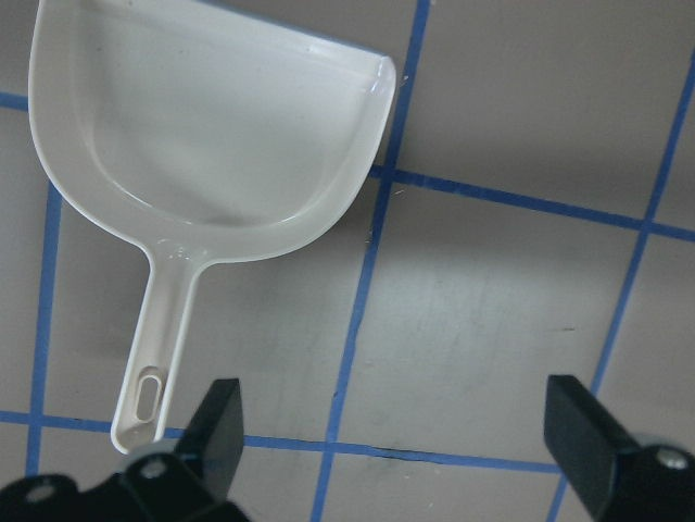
point [188, 346] z-depth (meters): 0.40
camera depth of point [209, 310] (meters): 0.40
less depth (point [566, 287] vs point [42, 355]): point [42, 355]
true distance point [188, 346] to point [209, 310] (meters): 0.03
depth of point [491, 191] (meters): 0.42
